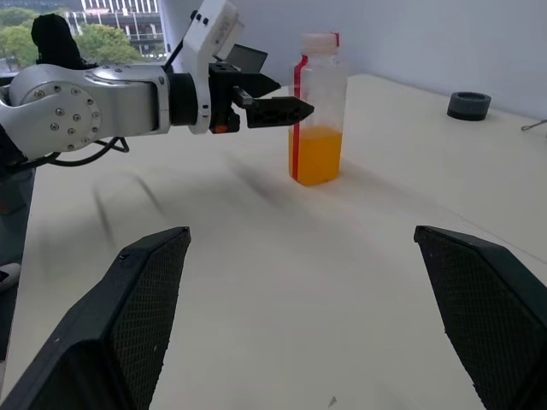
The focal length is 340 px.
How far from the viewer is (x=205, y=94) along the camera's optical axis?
300 millimetres

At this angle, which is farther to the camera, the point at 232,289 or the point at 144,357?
the point at 232,289

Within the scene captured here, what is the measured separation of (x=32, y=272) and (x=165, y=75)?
19.9 centimetres

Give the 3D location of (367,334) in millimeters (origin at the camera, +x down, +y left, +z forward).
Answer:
(86, -67, 223)

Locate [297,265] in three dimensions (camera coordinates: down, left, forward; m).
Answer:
(0.050, -0.025, 0.279)

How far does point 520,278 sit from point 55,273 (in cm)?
30.9

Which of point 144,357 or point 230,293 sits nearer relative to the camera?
point 144,357

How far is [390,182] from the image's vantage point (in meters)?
0.395

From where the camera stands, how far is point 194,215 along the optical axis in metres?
0.343

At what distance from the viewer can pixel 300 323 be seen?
23.1 cm

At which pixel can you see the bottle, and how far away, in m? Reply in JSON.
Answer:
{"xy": [318, 111], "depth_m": 0.345}

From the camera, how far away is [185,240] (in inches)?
3.92

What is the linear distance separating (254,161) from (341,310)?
0.844ft

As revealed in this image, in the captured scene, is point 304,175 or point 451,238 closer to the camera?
point 451,238

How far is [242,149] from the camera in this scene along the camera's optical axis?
47.8cm

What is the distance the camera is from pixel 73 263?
28.6 centimetres

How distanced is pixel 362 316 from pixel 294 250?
84mm

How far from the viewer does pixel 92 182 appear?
1.321 ft
